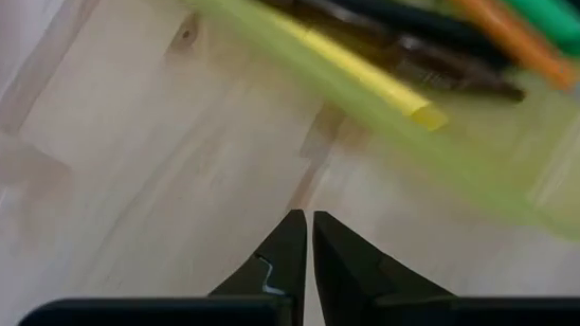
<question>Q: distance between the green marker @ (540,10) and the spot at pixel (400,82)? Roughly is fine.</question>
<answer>Roughly 2 inches.</answer>
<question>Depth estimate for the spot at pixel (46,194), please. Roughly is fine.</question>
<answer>Roughly 5 inches.</answer>
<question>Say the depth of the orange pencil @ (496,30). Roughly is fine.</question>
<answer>Roughly 5 inches.</answer>
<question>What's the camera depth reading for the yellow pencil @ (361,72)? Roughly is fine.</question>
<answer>Roughly 5 inches.</answer>
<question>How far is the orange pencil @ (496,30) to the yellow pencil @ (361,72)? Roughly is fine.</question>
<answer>Roughly 2 inches.</answer>
